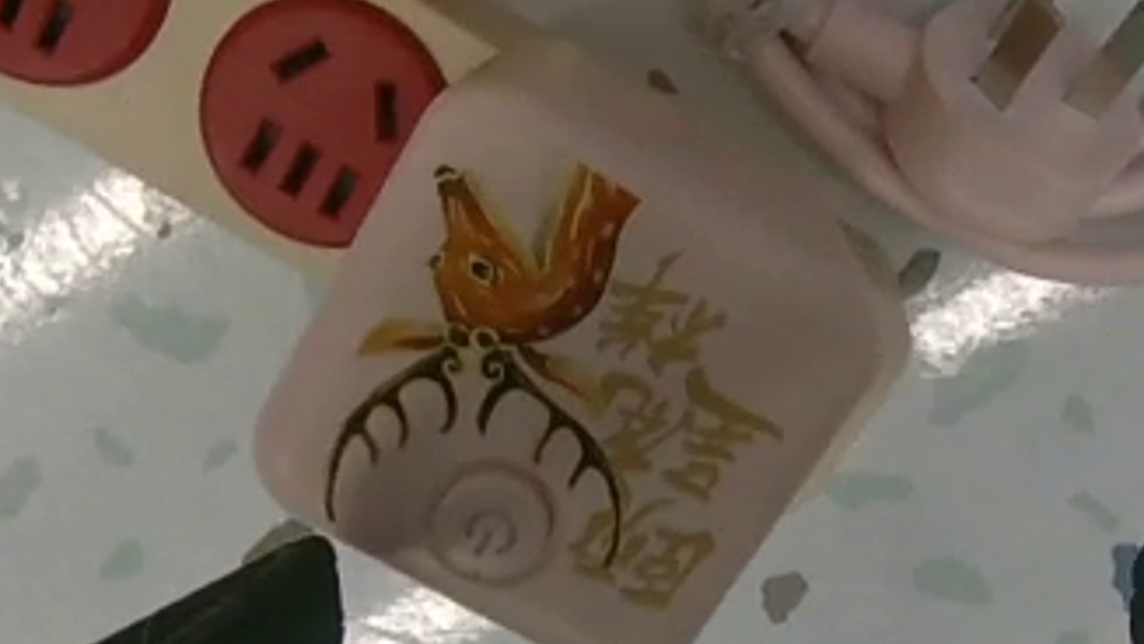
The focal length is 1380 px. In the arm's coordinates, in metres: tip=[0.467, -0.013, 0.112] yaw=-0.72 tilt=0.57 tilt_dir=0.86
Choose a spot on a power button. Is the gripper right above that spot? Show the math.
Power button: at (495, 512)
Spot straight below the gripper: (733, 551)
Offset right in the image ≈ -0.027 m
Offset up in the image ≈ 0.005 m
Image right, in the arm's axes = (cos(yaw), sin(yaw)) = (cos(-0.72), sin(-0.72)) = (0.752, -0.659)
Image up, in the arm's axes = (-sin(yaw), cos(yaw)) = (0.659, 0.752)
Move = offset right × image right + offset up × image up = -0.027 × (0.752, -0.659) + 0.005 × (0.659, 0.752) = (-0.017, 0.022) m
Target = tip + move = (0.467, -0.013) + (-0.017, 0.022) = (0.450, 0.009) m
Length of the move = √((-0.017)² + 0.022²) = 0.028 m
Lined up (within 0.02 m)? 0.028 ≥ 0.02, so no
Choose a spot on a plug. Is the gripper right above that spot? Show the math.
Plug: at (1016, 120)
Spot straight below the gripper: (733, 551)
Offset right in the image ≈ 0.040 m
Offset up in the image ≈ 0.042 m
Image right, in the arm's axes = (cos(yaw), sin(yaw)) = (cos(-0.72), sin(-0.72)) = (0.752, -0.659)
Image up, in the arm's axes = (-sin(yaw), cos(yaw)) = (0.659, 0.752)
Move = offset right × image right + offset up × image up = 0.040 × (0.752, -0.659) + 0.042 × (0.659, 0.752) = (0.058, 0.005) m
Target = tip + move = (0.467, -0.013) + (0.058, 0.005) = (0.525, -0.008) m
Length of the move = √(0.058² + 0.005²) = 0.058 m
Lined up (within 0.02 m)? 0.058 ≥ 0.02, so no
